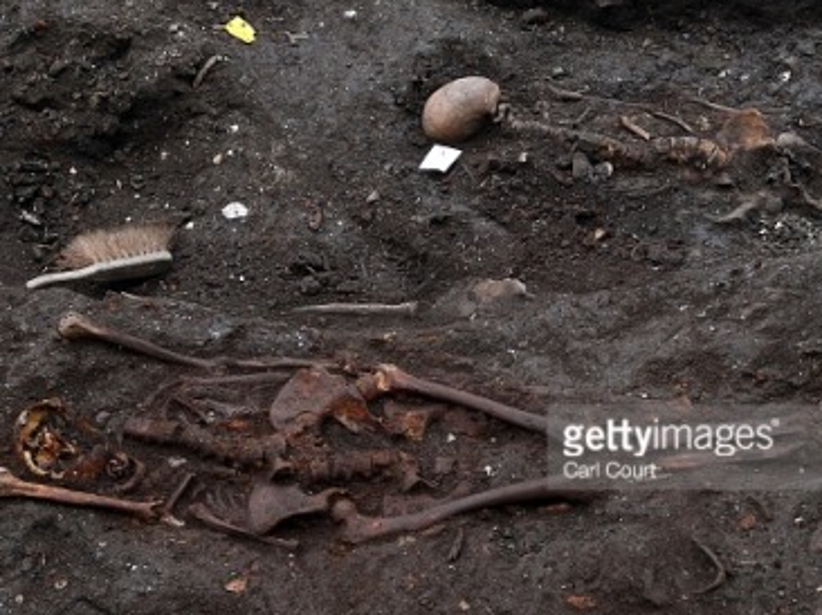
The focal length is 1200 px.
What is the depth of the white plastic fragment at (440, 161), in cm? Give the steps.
Endpoints: (418, 168), (462, 151)
Real size ≈ 21.4 cm
Apparent size = √((462 − 418)² + (168 − 151)²) = 47 px
Distance from the camera = focal length × real size ÷ apparent size = 1200 × 21.4 ÷ 47 = 546.4 cm
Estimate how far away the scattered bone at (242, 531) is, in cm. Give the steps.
Endpoints: (187, 508), (293, 549)
Real size ≈ 38.5 cm
Apparent size = √((293 − 187)² + (549 − 508)²) = 114 px
Distance from the camera = focal length × real size ÷ apparent size = 1200 × 38.5 ÷ 114 = 405.3 cm
